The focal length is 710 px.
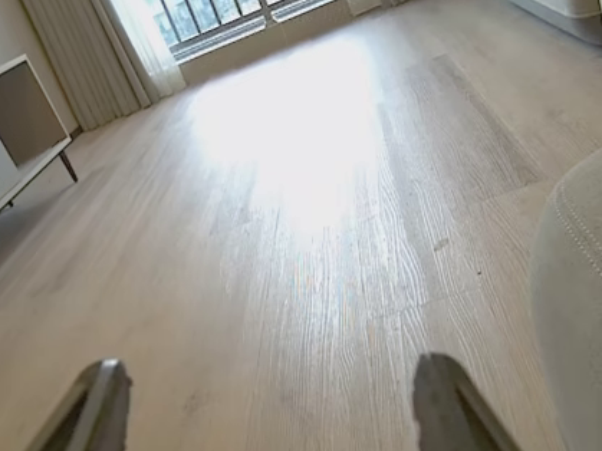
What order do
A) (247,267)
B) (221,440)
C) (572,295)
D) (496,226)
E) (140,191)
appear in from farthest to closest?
(140,191) > (247,267) > (496,226) > (221,440) > (572,295)

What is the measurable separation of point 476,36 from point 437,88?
44.2 centimetres

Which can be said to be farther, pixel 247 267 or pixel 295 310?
pixel 247 267

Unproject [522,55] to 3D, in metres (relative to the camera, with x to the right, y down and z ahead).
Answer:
(0.589, -0.452, 1.959)

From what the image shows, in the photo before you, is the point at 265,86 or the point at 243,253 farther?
the point at 265,86

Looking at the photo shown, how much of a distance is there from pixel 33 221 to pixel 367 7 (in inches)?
74.78

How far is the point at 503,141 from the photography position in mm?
1491

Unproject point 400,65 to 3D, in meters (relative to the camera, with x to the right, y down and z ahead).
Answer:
(0.318, -0.512, 2.340)

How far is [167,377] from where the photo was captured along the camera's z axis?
1.17 m

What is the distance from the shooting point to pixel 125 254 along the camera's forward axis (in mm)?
1773

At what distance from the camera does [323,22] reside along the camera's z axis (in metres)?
3.46

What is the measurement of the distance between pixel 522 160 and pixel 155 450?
85.8 centimetres

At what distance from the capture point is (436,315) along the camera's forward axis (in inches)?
41.00

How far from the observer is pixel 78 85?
3.47 meters

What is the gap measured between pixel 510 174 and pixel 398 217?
21.8 centimetres

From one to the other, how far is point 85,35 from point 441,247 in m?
2.67

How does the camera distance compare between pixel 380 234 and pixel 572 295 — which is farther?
pixel 380 234

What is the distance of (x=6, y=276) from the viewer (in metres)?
1.98

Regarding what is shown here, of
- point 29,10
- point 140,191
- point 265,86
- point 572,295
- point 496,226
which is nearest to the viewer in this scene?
point 572,295

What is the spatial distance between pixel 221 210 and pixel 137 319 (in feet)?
1.50

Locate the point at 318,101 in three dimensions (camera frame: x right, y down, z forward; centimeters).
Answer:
(5.6, -40.1, 234.7)

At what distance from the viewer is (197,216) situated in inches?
71.44

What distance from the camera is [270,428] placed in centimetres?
94.4
